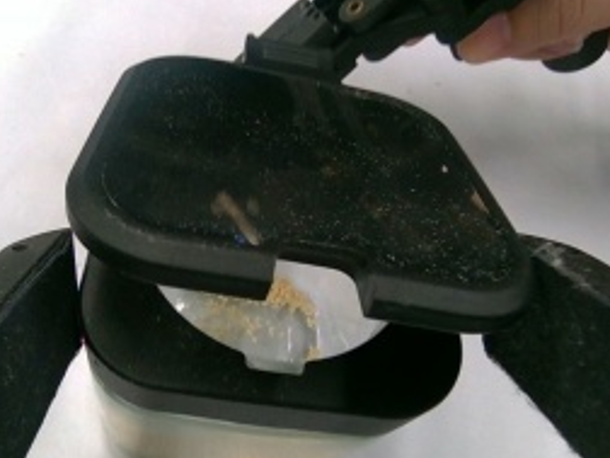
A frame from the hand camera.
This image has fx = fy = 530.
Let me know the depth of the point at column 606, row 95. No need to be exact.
33 cm
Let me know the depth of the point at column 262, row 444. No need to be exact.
12 cm
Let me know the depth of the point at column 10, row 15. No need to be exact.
24 cm
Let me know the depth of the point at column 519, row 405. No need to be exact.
20 cm
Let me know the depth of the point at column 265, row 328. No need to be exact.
9 cm
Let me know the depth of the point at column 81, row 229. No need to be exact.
7 cm
